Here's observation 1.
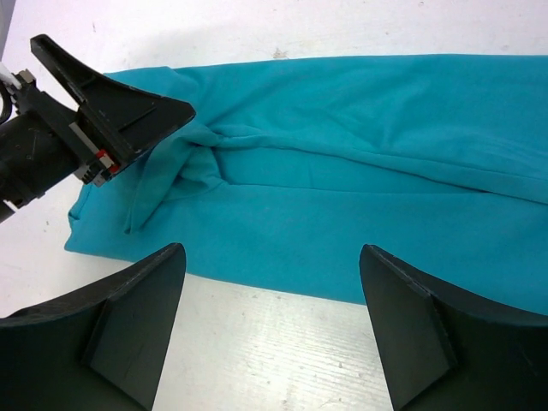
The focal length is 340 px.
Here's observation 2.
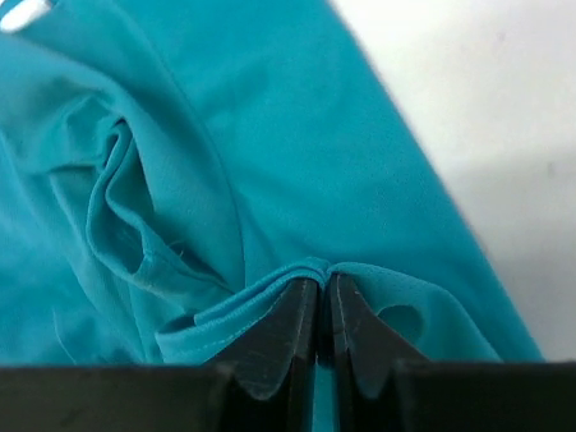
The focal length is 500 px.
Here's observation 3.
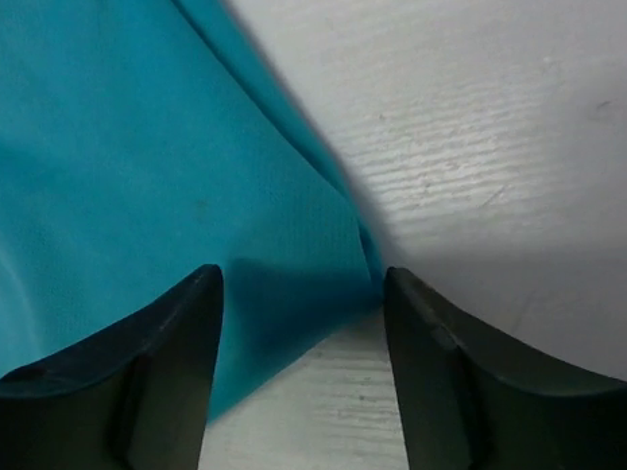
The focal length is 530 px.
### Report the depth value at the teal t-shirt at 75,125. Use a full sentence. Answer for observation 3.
The teal t-shirt at 75,125 lies at roughly 0.185 meters from the camera.

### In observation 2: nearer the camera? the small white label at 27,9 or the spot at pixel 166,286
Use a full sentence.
Of the small white label at 27,9 and the spot at pixel 166,286, the one in front from the camera's view is the spot at pixel 166,286.

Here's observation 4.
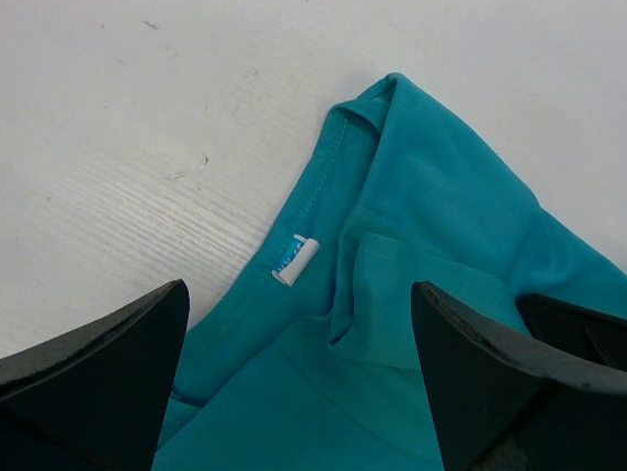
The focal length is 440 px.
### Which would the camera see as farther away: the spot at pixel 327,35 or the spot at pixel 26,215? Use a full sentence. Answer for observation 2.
In terms of distance to the camera, between the spot at pixel 327,35 and the spot at pixel 26,215 the larger belongs to the spot at pixel 26,215.

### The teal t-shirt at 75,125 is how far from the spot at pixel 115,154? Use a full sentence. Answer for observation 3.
From the spot at pixel 115,154 to the teal t-shirt at 75,125 it is 0.021 meters.

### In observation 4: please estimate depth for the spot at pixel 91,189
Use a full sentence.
As far as I can tell, the spot at pixel 91,189 is 0.205 meters from the camera.

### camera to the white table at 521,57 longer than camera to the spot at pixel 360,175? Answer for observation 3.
No

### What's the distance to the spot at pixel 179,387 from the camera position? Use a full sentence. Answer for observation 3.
The camera is separated from the spot at pixel 179,387 by 0.101 meters.

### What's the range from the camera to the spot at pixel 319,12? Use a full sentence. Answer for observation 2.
As far as I can tell, the spot at pixel 319,12 is 0.206 meters from the camera.

